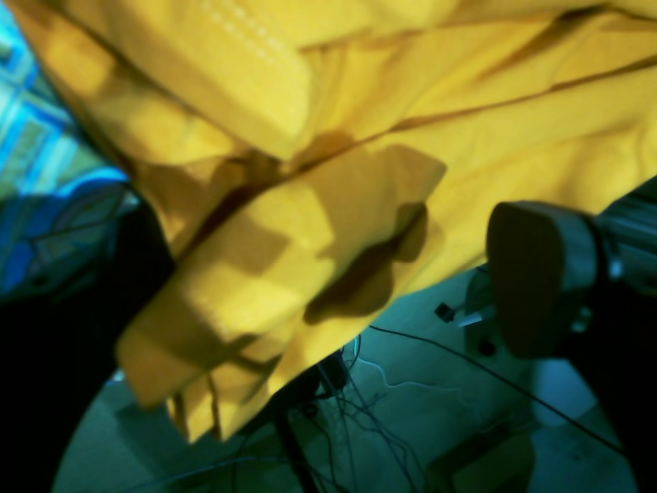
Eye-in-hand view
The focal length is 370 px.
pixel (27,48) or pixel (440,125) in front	pixel (27,48)
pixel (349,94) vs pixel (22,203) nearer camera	pixel (22,203)
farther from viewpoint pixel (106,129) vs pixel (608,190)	pixel (608,190)
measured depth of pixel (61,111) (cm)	9.0
